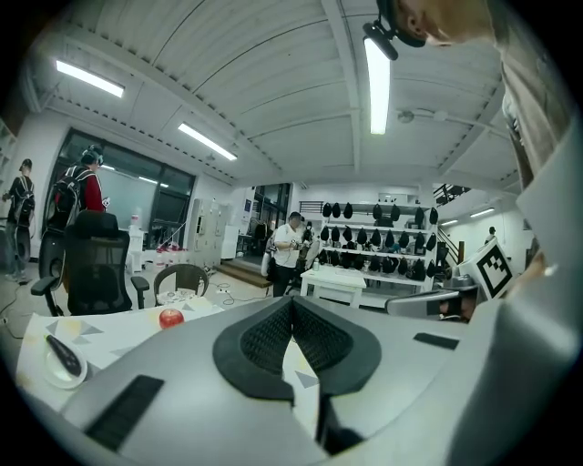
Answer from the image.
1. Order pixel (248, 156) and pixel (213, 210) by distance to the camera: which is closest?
Pixel (248, 156).
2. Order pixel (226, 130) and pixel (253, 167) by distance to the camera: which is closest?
Pixel (226, 130).
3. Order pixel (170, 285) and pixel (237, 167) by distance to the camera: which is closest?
Pixel (170, 285).
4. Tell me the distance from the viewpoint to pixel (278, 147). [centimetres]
Pixel (278, 147) sits about 260 centimetres away.
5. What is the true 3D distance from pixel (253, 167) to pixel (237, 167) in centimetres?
Roughly 48 centimetres in a straight line.
